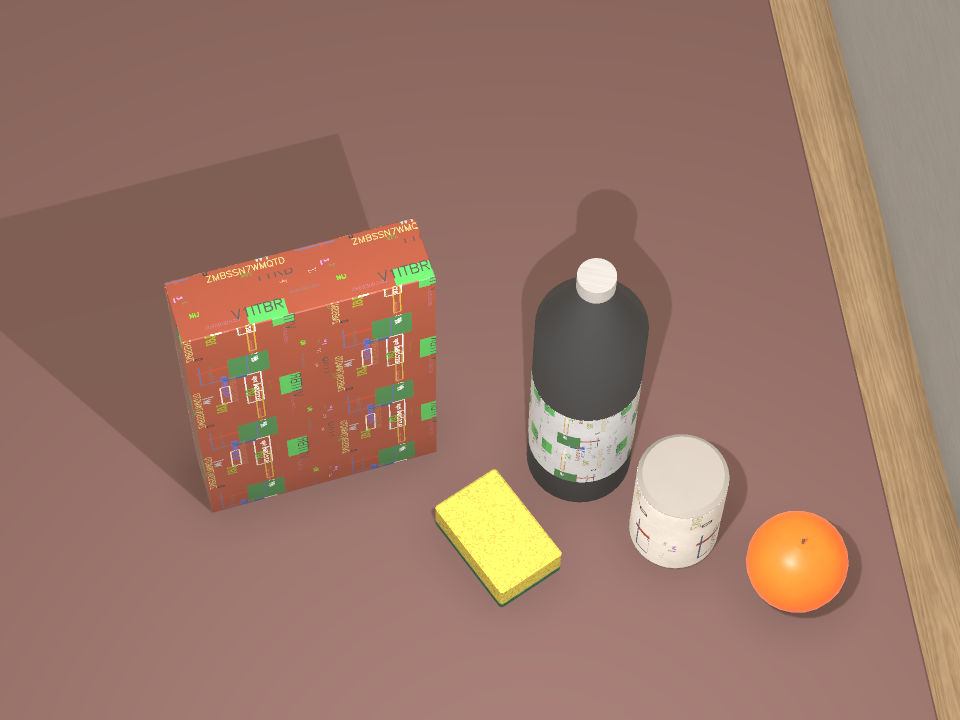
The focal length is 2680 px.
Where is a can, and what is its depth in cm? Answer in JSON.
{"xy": [678, 500], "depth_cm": 212.7}
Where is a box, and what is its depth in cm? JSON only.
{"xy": [308, 363], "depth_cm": 205.5}
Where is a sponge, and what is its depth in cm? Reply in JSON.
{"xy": [498, 537], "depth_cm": 219.5}
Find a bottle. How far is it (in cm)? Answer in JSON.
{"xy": [585, 384], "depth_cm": 205.3}
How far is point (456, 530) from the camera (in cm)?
219.7
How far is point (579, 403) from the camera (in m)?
2.083
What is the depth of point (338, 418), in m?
2.154
